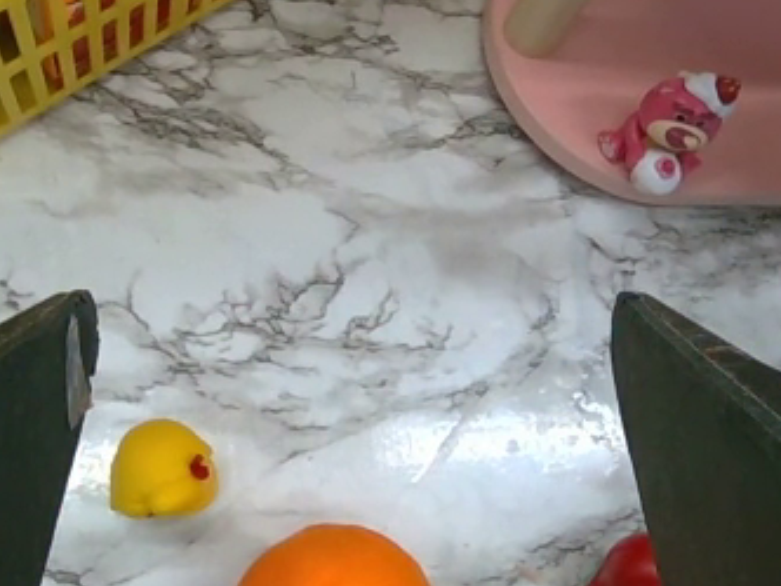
Prompt: Panning which way, left or right, would be sensible if you want the yellow toy at (x=165, y=469) centred in the shot?
Response: Left

Prompt: If this photo were flipped horizontally, left to right, would the yellow toy at (x=165, y=469) be on the left or right side of the red toy at (x=629, y=580)?
Response: Right

Prompt: For someone behind the camera facing the same way, is the red toy at (x=629, y=580) on their right-hand side?
Response: Yes

Prompt: Turn the image upside down: which of the yellow toy at (x=165, y=469) or the red toy at (x=629, y=580) would now appear lower?
Response: The yellow toy

